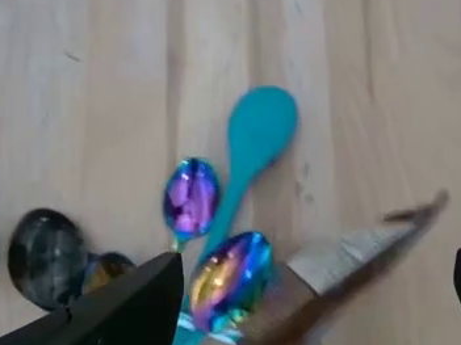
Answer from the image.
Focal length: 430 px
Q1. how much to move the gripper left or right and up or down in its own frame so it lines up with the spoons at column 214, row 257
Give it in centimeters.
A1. 4.2 cm left, 5.2 cm down

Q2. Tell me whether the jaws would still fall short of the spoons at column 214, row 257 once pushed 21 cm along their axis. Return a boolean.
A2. false

